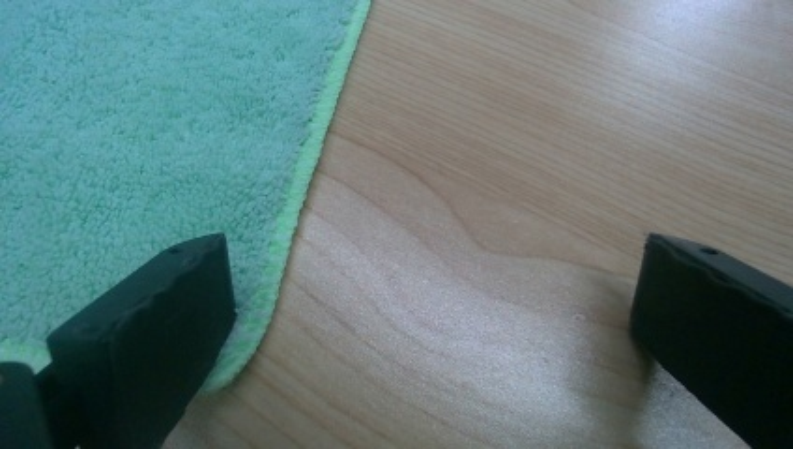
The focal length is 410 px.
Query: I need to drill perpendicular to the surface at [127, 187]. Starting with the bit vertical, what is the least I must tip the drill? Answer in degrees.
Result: 1°.
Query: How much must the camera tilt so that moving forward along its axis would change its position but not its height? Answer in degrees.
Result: 64°.
